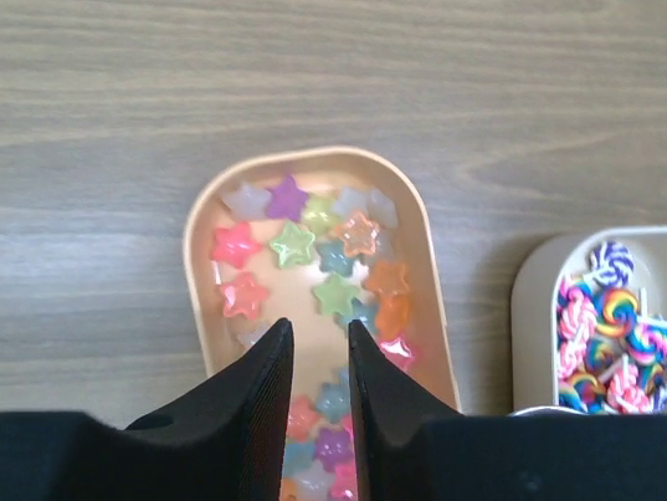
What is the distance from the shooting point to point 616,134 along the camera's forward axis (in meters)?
0.276

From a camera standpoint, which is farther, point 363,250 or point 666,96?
point 666,96

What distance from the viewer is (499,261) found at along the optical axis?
0.261 meters

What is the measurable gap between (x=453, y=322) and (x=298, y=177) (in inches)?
4.36

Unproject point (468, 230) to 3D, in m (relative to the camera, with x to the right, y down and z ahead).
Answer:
(0.072, -0.010, 0.258)

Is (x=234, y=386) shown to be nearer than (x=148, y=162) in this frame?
Yes

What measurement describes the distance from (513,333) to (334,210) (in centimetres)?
11.4

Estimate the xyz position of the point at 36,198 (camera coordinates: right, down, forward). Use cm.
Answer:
(-13.4, -2.3, 21.9)

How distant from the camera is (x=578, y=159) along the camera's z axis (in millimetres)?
271

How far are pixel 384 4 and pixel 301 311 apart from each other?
0.527 ft

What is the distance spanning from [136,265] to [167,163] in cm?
5.0

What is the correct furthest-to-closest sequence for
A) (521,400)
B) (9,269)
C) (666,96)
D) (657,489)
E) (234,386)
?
1. (666,96)
2. (521,400)
3. (9,269)
4. (234,386)
5. (657,489)

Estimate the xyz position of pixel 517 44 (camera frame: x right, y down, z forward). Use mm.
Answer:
(99, -111, 264)

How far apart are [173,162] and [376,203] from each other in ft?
0.321

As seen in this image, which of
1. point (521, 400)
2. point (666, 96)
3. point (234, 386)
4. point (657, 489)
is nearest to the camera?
point (657, 489)

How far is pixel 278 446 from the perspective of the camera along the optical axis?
0.122m

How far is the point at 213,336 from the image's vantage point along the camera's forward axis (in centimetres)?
22.0

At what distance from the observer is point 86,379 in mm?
222

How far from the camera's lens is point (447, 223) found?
0.839 feet

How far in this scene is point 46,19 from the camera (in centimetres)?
22.2

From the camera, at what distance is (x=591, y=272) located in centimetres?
26.0

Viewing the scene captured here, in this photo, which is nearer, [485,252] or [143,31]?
[143,31]

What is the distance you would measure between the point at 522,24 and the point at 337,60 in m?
0.106
